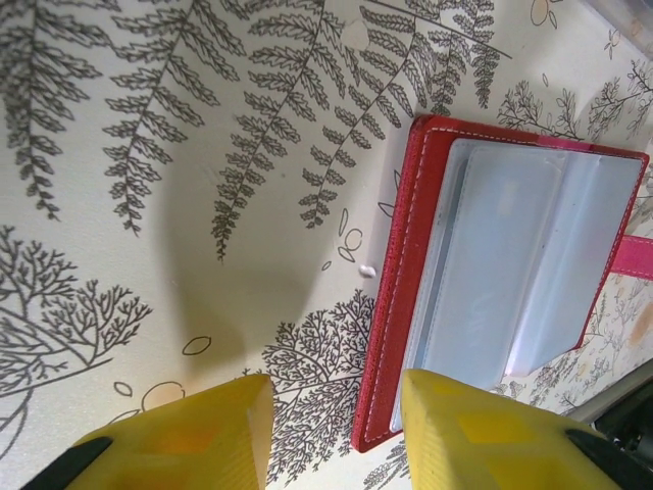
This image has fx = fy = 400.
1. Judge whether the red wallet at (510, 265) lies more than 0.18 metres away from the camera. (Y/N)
N.
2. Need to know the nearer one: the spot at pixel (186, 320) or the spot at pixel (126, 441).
The spot at pixel (126, 441).
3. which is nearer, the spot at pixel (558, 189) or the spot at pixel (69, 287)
The spot at pixel (69, 287).
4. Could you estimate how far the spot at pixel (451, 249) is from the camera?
0.115 metres.
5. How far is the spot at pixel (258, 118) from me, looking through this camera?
0.078 metres.
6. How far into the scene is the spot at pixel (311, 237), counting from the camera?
0.096 metres.
